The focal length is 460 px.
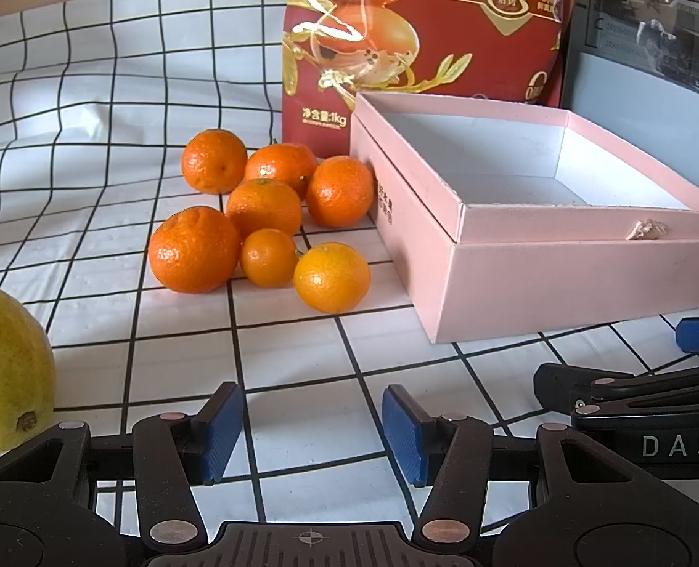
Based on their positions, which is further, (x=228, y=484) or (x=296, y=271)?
(x=296, y=271)

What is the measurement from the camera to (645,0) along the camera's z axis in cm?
31.8

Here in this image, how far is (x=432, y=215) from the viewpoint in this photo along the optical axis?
0.641 ft

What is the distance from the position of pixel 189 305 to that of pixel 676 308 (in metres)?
0.278

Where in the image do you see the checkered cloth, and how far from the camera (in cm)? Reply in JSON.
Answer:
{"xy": [296, 348], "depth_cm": 19.7}

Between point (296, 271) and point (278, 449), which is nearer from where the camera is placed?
point (278, 449)

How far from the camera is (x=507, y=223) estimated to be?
174 mm

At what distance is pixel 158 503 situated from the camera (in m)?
0.064

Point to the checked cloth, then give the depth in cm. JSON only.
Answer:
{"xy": [60, 126], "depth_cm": 31.2}

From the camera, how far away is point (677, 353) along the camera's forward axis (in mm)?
205

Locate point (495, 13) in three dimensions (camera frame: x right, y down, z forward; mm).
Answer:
(121, -214, 311)

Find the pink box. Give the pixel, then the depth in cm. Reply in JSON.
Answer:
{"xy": [542, 225], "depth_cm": 17.7}

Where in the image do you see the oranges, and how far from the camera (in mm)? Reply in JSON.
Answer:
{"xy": [264, 206], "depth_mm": 244}

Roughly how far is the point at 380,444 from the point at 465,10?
32.0 cm

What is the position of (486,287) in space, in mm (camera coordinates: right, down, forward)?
(58, 2, 189)

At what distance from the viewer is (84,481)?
69 millimetres

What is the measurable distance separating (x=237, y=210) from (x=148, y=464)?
186mm

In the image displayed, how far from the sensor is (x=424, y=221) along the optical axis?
0.672 ft

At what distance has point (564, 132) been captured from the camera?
1.197 feet

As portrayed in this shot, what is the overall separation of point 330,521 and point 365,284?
0.108 m

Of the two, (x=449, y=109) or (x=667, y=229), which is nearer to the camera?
(x=667, y=229)
